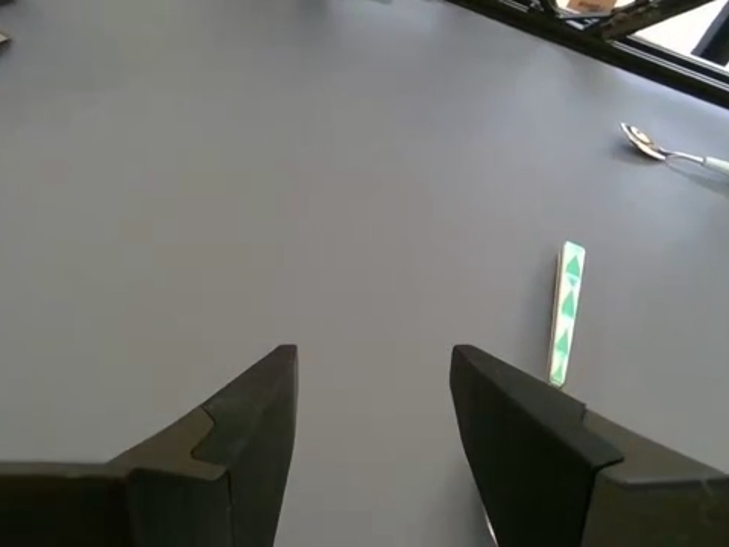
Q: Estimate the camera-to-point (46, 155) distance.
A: Around 8.3 in.
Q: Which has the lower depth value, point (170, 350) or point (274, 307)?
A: Point (170, 350).
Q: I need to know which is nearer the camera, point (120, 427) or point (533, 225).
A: Point (120, 427).
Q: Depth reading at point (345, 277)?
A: Around 8.3 in.
